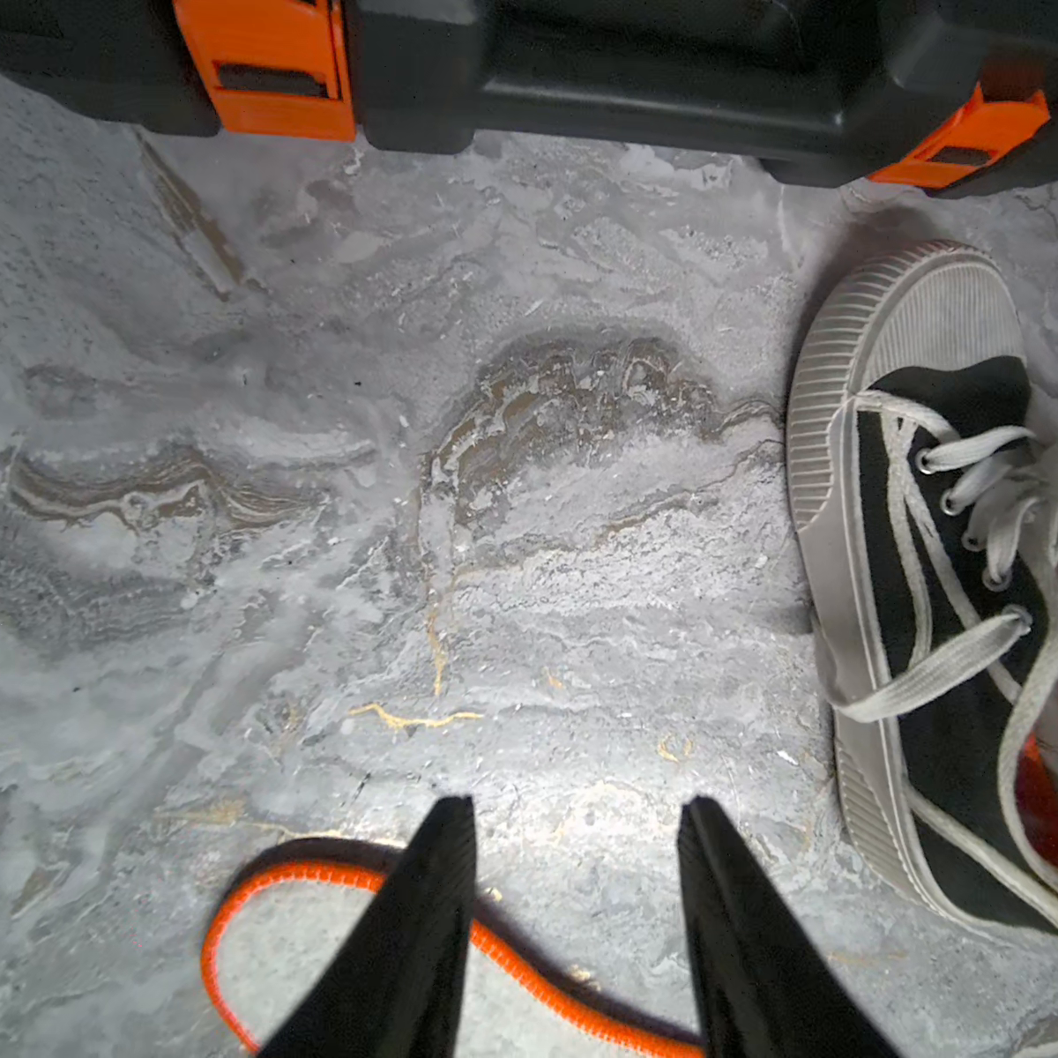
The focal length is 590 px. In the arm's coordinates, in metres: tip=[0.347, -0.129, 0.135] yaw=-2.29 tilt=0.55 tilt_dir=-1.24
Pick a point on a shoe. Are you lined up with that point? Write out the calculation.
Shoe: at (1019, 633)
Where the gripper would land: (479, 650)
Gap right in the image ≈ 0.151 m
Gap up in the image ≈ 0.013 m
Image right, in the arm's axes = (cos(yaw), sin(yaw)) = (cos(-2.29), sin(-2.29)) = (-0.659, -0.752)
Image up, in the arm's axes = (-sin(yaw), cos(yaw)) = (0.752, -0.659)
Move = gap right × image right + gap up × image up = 0.151 × (-0.659, -0.752) + 0.013 × (0.752, -0.659) = (-0.090, -0.122) m
Target = tip + move = (0.347, -0.129) + (-0.090, -0.122) = (0.257, -0.251) m
Distance to move = √((-0.090)² + (-0.122)²) = 0.152 m
Lined up (within 0.02 m)? 0.152 ≥ 0.02, so no
